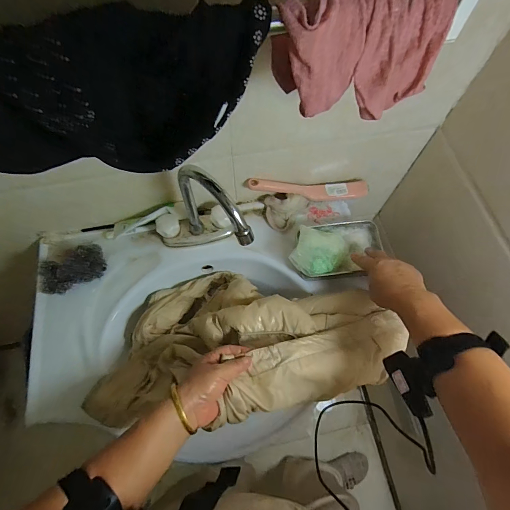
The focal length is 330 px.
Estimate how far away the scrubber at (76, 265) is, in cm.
58.1
